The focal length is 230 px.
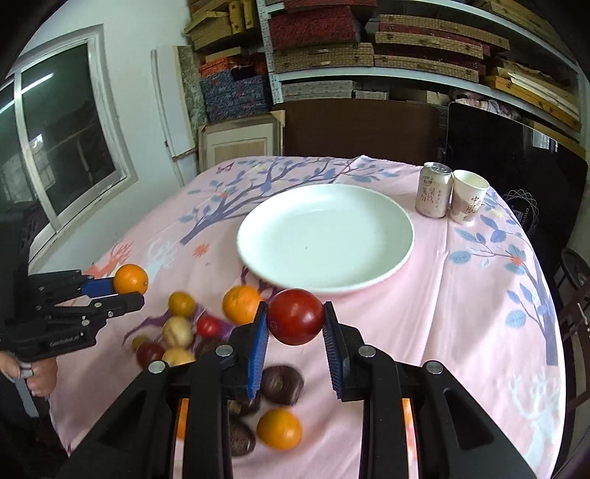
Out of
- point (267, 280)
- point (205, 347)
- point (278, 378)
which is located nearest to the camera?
point (278, 378)

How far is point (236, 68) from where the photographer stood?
44.55 inches

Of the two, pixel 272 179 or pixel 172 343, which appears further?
pixel 272 179

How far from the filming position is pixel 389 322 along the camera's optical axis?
0.749ft

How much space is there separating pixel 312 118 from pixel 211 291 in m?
1.108

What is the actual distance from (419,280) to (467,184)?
7.38 inches

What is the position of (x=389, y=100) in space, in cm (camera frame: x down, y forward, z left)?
(-72.7, 85.1, -44.9)

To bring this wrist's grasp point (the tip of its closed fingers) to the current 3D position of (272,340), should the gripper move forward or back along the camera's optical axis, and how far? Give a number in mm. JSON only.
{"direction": "forward", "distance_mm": 105}

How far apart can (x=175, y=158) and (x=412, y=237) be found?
1542 millimetres

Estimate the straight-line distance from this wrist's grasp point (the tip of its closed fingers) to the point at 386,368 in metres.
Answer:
0.072

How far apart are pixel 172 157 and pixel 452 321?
163.8 centimetres

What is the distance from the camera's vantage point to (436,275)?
26.5 cm

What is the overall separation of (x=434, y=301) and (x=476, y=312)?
0.061 m

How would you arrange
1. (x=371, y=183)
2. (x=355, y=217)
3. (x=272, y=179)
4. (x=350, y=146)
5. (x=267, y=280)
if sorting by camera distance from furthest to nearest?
(x=350, y=146) → (x=272, y=179) → (x=371, y=183) → (x=355, y=217) → (x=267, y=280)

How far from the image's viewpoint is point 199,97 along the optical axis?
1.258 metres

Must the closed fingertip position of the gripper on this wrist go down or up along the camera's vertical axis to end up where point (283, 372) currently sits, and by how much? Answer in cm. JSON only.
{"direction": "down", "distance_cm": 7.3}

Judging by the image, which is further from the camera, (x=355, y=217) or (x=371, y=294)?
(x=355, y=217)

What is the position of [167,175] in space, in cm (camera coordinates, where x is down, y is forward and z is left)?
(-50.9, 128.6, 86.2)

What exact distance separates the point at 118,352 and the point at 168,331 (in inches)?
4.52

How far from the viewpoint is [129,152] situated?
988mm

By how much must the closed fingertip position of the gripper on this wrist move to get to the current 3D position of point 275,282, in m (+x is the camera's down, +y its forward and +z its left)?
(-0.002, 0.119, 0.025)

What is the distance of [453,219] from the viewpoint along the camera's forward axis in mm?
344

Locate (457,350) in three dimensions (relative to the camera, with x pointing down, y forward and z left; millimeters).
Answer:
(105, 180, -170)

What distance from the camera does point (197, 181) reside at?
620 millimetres

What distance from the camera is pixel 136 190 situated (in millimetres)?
1104

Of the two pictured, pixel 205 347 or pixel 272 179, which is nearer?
pixel 205 347

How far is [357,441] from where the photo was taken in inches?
5.46
